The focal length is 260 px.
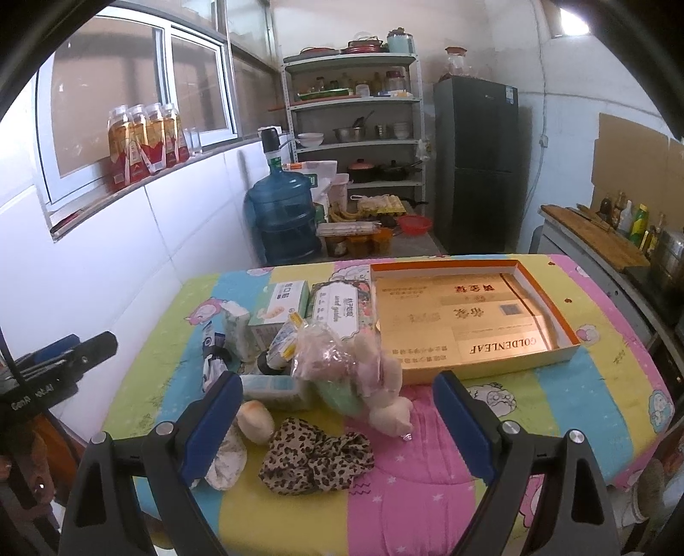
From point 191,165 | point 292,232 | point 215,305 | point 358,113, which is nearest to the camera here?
point 215,305

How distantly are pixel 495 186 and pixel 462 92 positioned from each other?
781 mm

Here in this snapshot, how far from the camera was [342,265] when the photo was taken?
1.720 ft

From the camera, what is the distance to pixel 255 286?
0.502m

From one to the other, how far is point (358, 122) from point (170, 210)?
6.207 ft

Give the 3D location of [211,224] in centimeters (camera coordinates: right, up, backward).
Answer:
(-39.5, 22.9, -72.1)

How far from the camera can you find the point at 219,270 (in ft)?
2.528

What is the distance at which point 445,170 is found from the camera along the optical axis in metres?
1.774

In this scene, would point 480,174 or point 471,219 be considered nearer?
point 480,174

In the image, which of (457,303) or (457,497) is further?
(457,303)

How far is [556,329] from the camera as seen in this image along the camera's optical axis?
300 millimetres

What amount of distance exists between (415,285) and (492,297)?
0.450 feet

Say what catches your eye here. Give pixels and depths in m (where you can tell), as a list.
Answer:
- leopard-print scrunchie [319,456]: 0.217 m
- open orange-rimmed box [470,314]: 0.360 m
- pink plush toy [376,385]: 0.226 m
- bench [599,385]

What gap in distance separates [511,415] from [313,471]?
225mm

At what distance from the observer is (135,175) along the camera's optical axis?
0.377m

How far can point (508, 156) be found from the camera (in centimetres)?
148.2

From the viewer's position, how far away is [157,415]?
27.9cm

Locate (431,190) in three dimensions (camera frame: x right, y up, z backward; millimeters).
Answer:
(812, 960, -2081)
